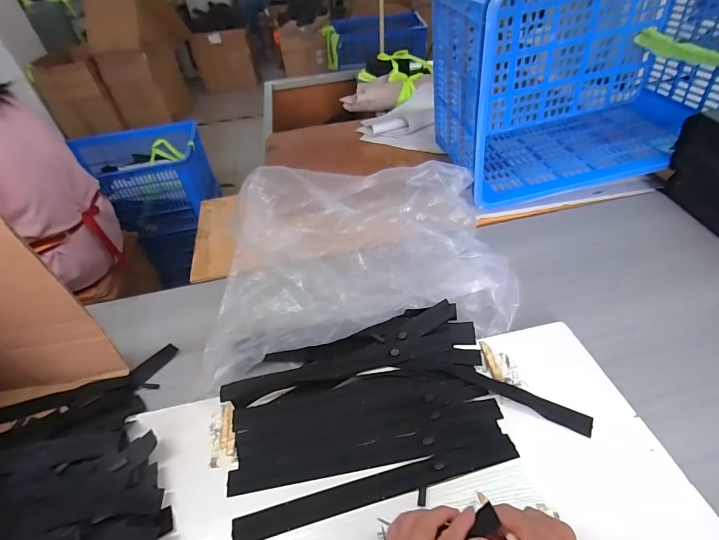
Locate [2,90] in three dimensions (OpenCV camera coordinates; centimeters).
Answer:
(-91.3, -45.8, 96.8)

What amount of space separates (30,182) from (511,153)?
1.22m

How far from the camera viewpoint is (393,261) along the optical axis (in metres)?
0.61

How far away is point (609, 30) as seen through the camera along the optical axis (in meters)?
0.91

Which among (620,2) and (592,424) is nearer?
(592,424)

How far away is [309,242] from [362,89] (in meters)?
0.80

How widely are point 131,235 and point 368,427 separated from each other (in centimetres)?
123.6

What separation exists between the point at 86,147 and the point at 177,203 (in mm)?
589

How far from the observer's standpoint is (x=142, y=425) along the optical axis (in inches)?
20.94

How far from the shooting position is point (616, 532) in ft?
1.35

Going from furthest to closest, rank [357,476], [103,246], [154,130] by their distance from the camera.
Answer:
[154,130]
[103,246]
[357,476]

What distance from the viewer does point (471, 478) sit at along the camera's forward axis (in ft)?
1.48

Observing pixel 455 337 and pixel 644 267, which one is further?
pixel 644 267

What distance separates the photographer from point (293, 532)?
0.43m

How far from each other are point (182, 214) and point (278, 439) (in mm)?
1267

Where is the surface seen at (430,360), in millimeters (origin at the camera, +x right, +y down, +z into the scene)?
(107, 135, 570)

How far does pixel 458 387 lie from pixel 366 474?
6.61 inches

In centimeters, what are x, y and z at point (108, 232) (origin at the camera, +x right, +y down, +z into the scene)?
(-78.3, -11.8, 118.0)

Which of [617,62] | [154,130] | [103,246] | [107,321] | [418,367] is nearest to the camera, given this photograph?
[418,367]

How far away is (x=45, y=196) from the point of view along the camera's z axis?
3.249ft

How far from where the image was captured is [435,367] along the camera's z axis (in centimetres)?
56.0

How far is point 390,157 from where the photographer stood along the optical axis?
3.312 ft

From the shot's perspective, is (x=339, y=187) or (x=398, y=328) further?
(x=339, y=187)
